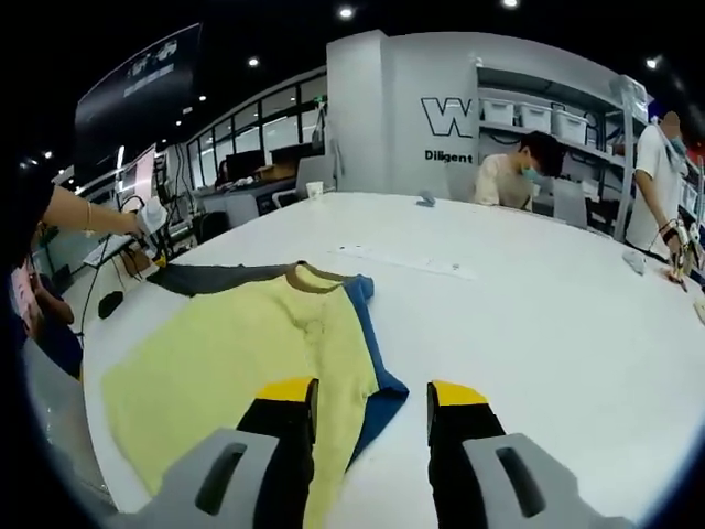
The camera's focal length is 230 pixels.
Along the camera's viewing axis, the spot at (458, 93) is 1.8 m out.
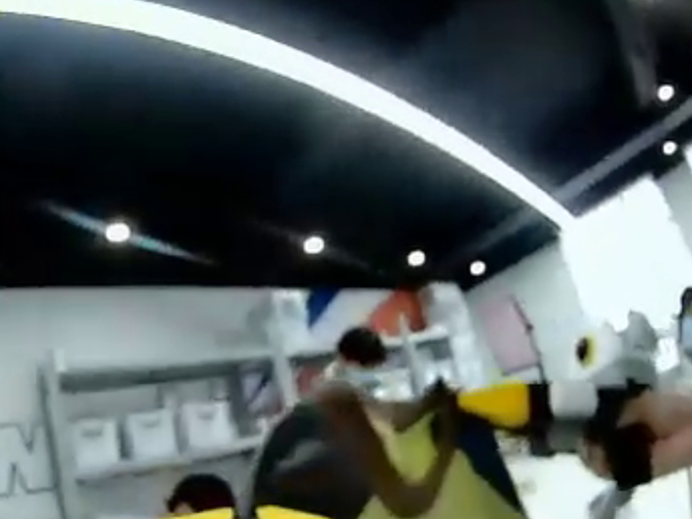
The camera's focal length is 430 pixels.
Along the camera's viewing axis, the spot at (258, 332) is 3.2 m out.
